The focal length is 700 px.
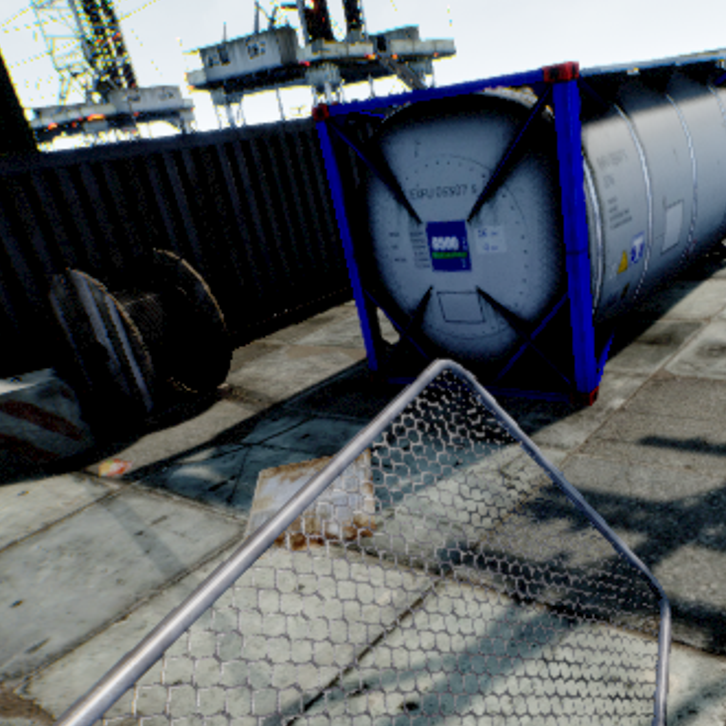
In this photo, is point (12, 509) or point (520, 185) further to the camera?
point (12, 509)

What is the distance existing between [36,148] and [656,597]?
61.4ft

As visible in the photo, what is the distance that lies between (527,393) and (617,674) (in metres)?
4.15

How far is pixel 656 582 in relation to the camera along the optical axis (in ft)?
12.7

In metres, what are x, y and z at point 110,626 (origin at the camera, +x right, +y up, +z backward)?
(-1.71, -1.84, -4.99)

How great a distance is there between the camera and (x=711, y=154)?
904cm

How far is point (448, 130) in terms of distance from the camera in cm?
712

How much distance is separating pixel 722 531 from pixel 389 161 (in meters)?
5.07

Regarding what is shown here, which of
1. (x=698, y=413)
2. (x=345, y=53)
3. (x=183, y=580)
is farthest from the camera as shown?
(x=345, y=53)

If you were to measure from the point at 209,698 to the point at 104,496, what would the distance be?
139 inches

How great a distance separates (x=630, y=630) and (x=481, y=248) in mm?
4332

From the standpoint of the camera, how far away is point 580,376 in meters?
6.80

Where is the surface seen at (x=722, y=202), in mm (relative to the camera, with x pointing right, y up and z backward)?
(5077, 2254, -9612)

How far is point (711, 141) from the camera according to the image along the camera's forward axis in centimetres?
909

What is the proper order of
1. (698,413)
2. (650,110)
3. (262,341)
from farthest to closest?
(262,341) > (650,110) > (698,413)

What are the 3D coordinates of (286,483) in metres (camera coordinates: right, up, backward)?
(-0.67, -1.13, -6.57)

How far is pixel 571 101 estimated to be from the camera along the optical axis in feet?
20.0

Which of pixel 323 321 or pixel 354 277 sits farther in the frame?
pixel 323 321

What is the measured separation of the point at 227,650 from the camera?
4426 mm

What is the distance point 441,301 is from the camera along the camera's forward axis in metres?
7.69

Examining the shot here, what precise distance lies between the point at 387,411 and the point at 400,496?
2.78 metres

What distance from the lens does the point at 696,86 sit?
9377mm
